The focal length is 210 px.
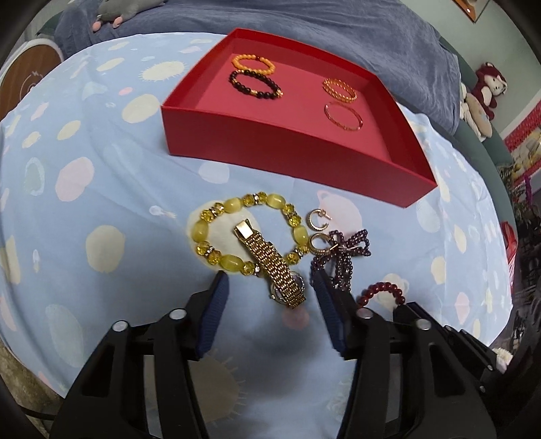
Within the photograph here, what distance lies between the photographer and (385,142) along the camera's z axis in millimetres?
234

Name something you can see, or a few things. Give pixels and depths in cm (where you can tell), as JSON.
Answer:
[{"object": "tray", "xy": [290, 148], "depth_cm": 13.8}, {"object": "translucent yellow bracelet", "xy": [231, 262]}, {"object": "thin red-gold bangle", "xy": [343, 116]}, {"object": "gold chain bracelet", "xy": [339, 89]}, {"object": "gold metal-link watch", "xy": [270, 263], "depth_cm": 13.0}, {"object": "orange bead bracelet", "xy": [253, 64]}]

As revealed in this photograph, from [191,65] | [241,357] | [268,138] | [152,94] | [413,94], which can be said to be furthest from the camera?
[413,94]

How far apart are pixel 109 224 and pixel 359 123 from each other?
0.294m

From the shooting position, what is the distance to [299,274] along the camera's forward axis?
0.137 meters

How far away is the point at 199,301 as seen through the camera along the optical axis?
8.6 centimetres

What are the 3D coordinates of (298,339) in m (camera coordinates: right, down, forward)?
(0.018, 0.077, 0.118)

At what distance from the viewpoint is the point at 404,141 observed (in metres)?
0.199

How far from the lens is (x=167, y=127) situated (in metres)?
0.122

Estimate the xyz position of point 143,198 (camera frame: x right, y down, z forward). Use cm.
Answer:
(-9.1, -1.5, 12.8)

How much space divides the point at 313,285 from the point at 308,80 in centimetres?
28.5

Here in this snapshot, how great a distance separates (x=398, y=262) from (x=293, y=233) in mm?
107

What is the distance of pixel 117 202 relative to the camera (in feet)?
0.397

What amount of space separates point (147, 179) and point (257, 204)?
86mm

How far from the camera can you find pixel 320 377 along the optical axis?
0.109 m

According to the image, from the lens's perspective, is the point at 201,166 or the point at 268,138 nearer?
the point at 268,138

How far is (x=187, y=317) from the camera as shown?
7.4 cm

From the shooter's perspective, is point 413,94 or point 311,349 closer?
point 311,349
